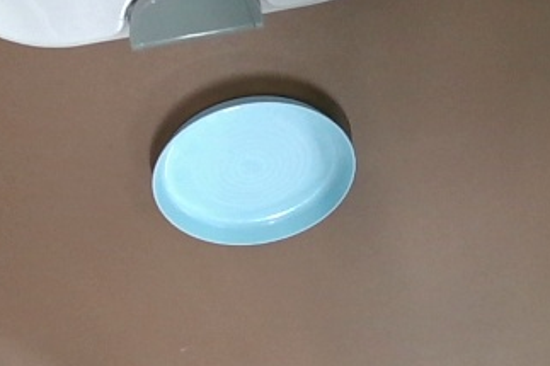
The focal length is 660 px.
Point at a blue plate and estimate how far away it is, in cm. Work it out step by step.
Pixel: (257, 169)
Endpoints: (154, 171), (355, 171)
Size in the image = 355 - 154 = 201 px
Real size: about 18.6 cm
Depth = focal length * real size / size in the image = 660 * 18.6 / 201 = 61.1 cm
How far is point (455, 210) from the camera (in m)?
0.705
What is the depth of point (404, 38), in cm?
52.8
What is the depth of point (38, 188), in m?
0.617
